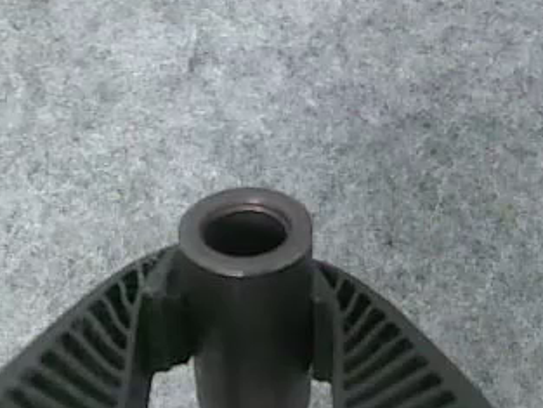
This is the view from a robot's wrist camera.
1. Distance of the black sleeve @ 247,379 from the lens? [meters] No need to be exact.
Around 0.13 meters
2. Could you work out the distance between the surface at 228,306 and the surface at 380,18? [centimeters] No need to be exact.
Around 15 centimeters
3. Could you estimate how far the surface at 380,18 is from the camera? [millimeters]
Around 246 millimeters
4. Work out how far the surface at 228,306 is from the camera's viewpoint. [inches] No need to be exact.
Around 5 inches
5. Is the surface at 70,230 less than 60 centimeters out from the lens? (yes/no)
Yes
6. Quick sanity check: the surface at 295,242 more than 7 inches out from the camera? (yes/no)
No
